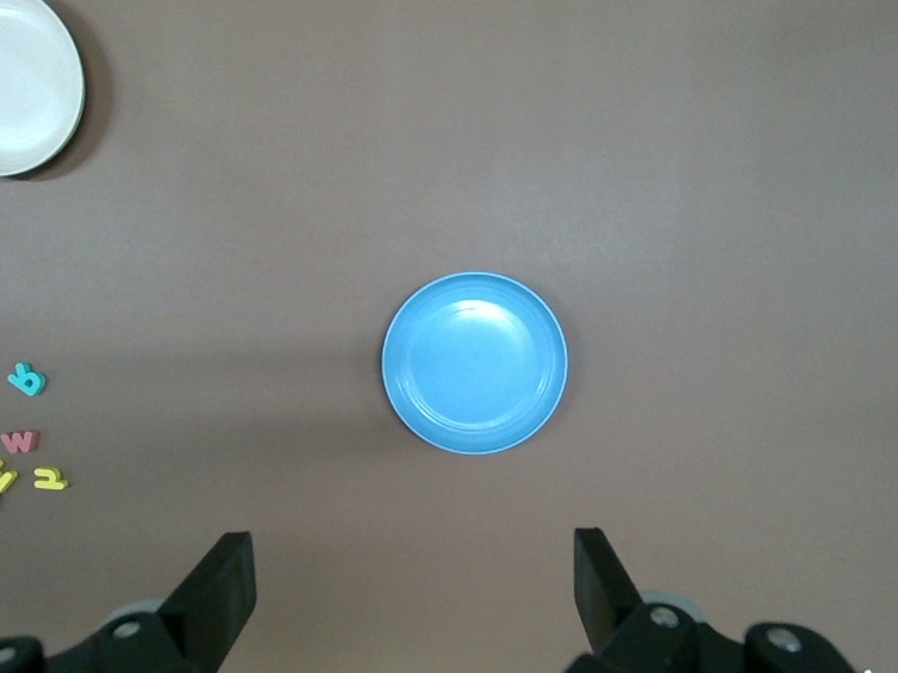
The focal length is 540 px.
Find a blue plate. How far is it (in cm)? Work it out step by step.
Location: (474, 351)
Edges: (382, 363), (567, 363)
Apparent size = 567 − 382 = 185 px
Real size ≈ 19.8 cm
Depth = focal length × real size / apparent size = 540 × 19.8 / 185 = 57.8 cm
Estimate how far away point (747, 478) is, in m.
0.61
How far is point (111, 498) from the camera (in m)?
0.63
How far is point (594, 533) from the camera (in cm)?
14.2
